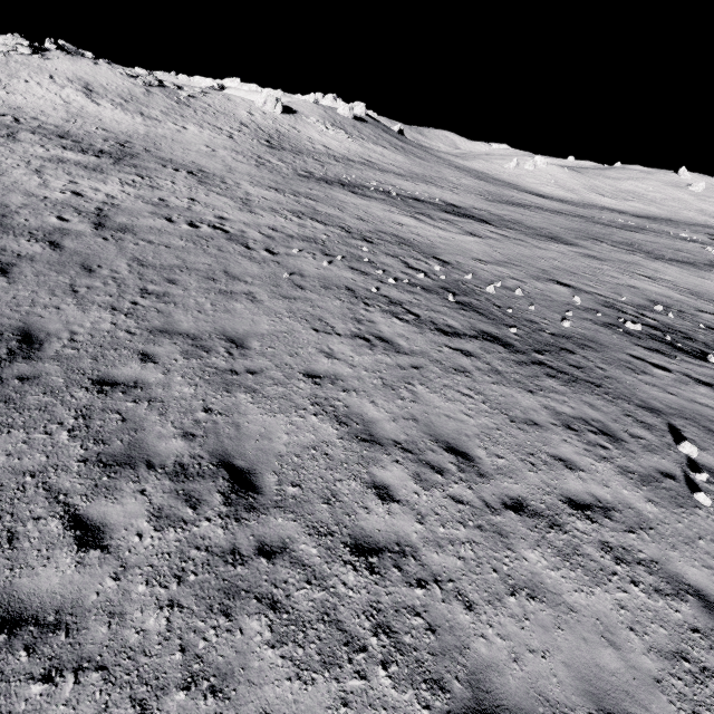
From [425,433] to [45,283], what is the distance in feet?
35.1

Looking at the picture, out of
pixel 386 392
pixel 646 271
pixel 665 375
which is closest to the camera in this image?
pixel 386 392

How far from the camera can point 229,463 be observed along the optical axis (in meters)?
5.92

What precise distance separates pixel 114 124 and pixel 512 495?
42961 millimetres

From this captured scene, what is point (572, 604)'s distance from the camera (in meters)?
5.01

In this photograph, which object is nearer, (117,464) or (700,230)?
(117,464)

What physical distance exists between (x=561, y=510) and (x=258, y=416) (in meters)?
5.79

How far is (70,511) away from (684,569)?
365 inches

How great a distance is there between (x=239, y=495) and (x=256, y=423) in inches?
62.3

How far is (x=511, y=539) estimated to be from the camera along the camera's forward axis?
5.68 metres

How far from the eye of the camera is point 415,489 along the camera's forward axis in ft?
20.2

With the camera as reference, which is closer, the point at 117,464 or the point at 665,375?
the point at 117,464

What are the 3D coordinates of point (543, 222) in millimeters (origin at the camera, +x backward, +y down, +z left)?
(-35875, -13509, -18778)

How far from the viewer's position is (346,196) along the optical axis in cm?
2777

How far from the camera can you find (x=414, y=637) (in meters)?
4.33

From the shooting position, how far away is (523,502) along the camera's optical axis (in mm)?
6324

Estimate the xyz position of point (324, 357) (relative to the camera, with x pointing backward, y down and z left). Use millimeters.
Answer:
(-9047, 14, 834)

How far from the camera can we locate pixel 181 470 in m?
5.65

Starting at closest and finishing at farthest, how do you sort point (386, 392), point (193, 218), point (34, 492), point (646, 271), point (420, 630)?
1. point (420, 630)
2. point (34, 492)
3. point (386, 392)
4. point (193, 218)
5. point (646, 271)

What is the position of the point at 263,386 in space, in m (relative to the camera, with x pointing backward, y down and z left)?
(-7.71, 0.64, 2.01)

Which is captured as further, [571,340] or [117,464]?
[571,340]

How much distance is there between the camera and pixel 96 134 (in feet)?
92.6

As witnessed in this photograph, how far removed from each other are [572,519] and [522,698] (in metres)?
3.05
